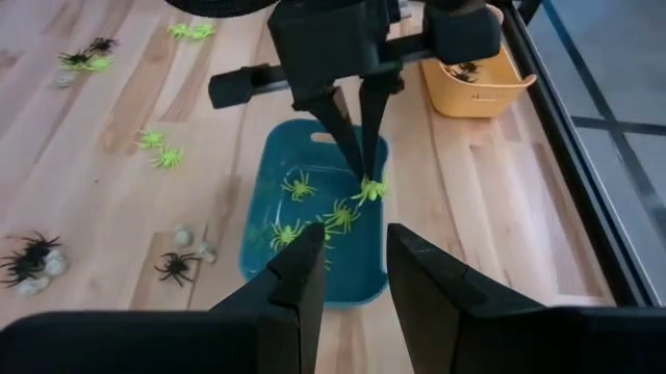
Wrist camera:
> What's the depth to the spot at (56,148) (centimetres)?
33.4
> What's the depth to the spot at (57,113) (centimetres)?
35.7
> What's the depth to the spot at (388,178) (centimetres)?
34.2
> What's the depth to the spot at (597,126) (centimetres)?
159.9
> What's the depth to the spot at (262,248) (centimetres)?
27.7
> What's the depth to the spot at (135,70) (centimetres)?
40.1
